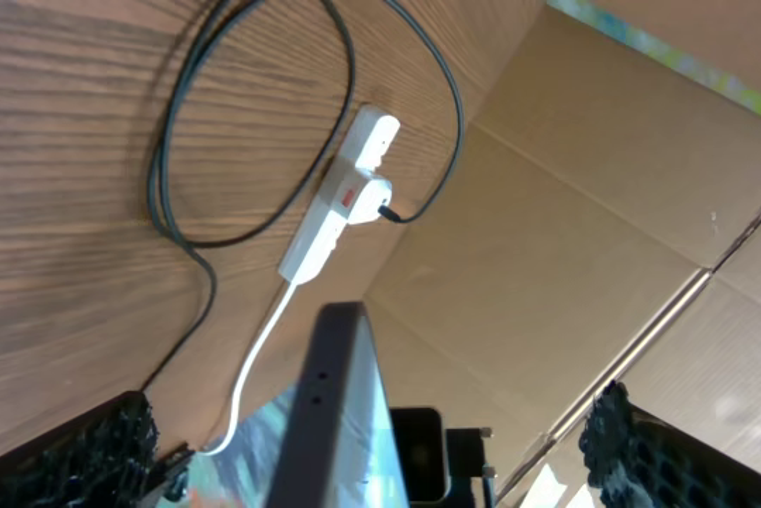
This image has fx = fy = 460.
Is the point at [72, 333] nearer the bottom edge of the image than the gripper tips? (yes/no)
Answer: No.
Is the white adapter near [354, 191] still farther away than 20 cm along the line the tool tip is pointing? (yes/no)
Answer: Yes.
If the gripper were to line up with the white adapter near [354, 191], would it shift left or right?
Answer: Left.
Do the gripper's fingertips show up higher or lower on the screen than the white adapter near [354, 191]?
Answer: Lower.
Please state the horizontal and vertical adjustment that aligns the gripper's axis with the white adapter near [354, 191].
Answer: Left: 2.4 cm, down: 6.8 cm.
